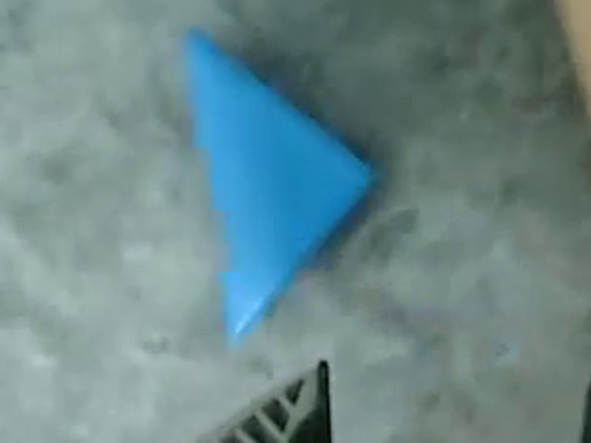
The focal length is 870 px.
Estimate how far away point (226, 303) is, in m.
0.14
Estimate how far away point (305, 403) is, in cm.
11.5
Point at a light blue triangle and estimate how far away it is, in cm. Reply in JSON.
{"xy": [270, 174], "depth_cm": 12.9}
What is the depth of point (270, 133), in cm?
12.7
